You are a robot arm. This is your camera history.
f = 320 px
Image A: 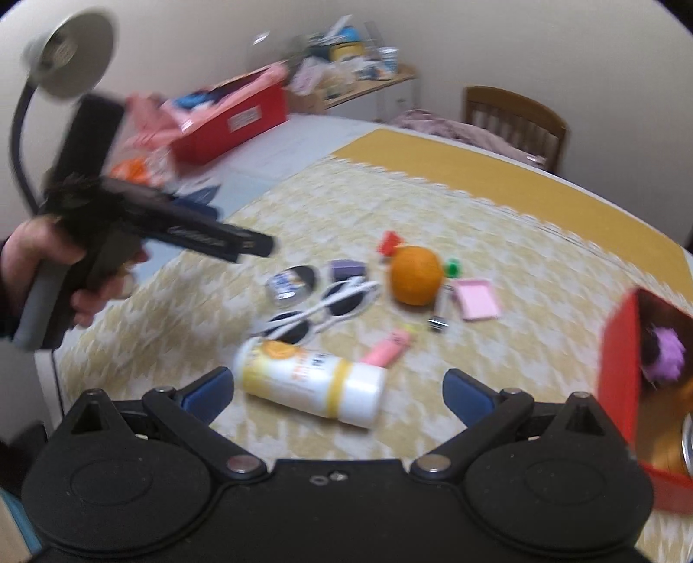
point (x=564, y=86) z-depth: 72cm
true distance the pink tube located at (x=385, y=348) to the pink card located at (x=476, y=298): 11cm
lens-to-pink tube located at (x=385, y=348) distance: 26cm
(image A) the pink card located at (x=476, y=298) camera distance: 29cm
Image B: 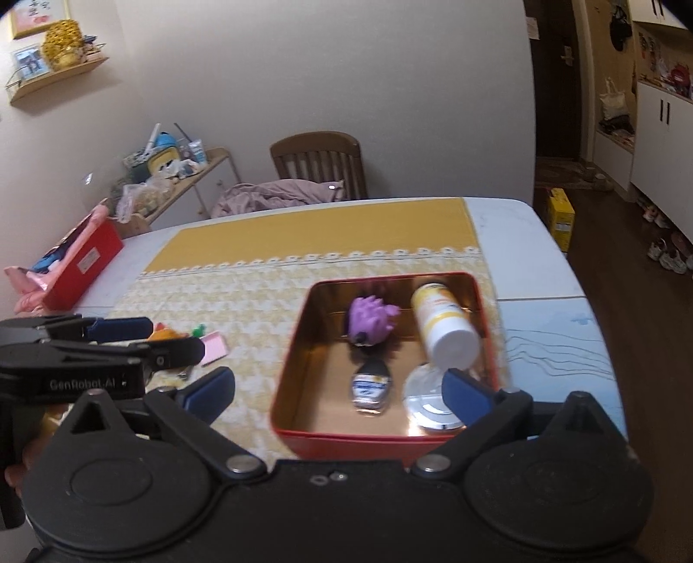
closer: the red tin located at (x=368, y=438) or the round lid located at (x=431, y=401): the red tin
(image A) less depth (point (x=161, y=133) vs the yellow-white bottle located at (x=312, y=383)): the yellow-white bottle located at (x=312, y=383)
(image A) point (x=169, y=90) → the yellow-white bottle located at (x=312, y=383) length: 81cm
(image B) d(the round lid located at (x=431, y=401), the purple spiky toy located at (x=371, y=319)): 10cm
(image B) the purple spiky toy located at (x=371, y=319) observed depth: 32cm
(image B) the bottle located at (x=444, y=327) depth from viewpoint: 25cm
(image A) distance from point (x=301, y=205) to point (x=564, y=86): 105cm
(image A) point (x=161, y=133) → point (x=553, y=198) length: 69cm
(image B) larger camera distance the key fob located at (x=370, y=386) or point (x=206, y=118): point (x=206, y=118)
